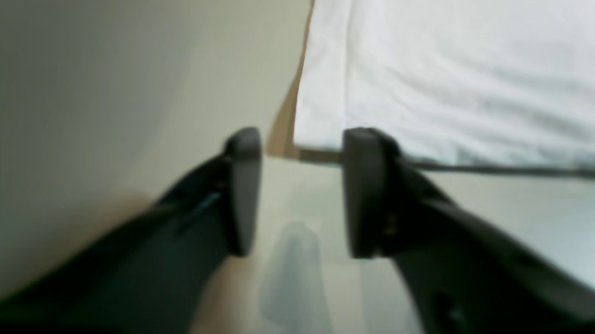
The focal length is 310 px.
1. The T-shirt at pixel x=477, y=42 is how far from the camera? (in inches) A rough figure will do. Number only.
9
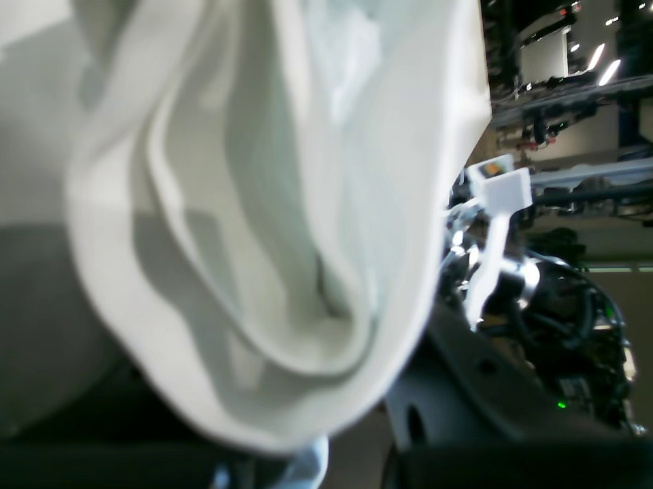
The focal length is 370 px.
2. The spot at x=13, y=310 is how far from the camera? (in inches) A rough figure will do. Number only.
4
